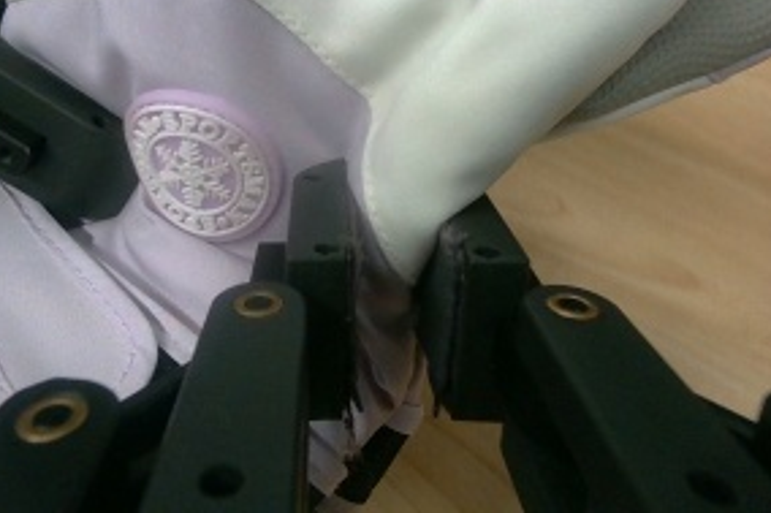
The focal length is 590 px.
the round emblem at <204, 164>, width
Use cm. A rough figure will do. 3
